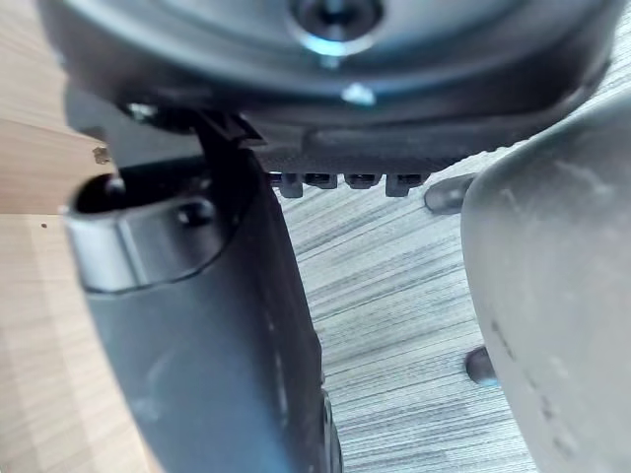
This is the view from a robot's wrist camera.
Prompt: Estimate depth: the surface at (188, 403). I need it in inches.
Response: About 2.6 in from the camera.

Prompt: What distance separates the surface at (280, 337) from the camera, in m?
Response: The surface at (280, 337) sits about 0.076 m away.

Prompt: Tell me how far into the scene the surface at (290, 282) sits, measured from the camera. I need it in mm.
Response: It's about 80 mm away.

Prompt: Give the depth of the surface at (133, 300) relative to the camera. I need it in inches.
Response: Depth: 2.4 in.

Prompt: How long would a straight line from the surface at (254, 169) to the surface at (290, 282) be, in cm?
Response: approx 3.0 cm

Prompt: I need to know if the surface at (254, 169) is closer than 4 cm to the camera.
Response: No.

